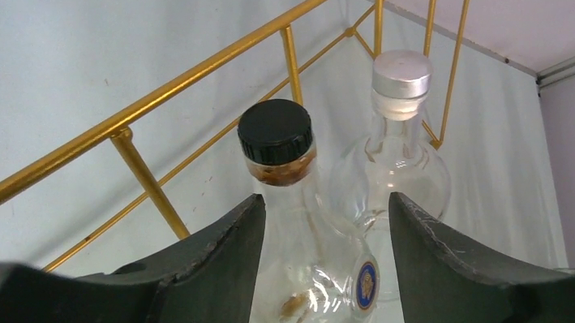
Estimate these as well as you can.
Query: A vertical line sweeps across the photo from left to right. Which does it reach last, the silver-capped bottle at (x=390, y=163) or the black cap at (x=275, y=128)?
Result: the silver-capped bottle
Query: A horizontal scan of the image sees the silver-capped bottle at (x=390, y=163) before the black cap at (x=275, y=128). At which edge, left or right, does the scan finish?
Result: left
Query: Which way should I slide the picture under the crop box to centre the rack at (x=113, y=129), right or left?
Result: right
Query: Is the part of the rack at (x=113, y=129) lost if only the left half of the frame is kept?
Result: no
